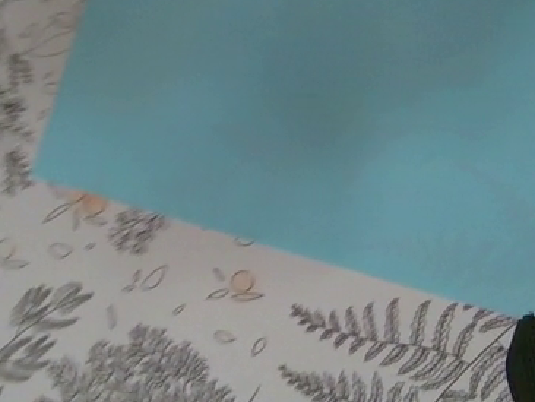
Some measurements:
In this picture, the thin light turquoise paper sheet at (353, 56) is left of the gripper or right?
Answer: right
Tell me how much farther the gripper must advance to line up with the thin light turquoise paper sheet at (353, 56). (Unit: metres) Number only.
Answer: 0.125
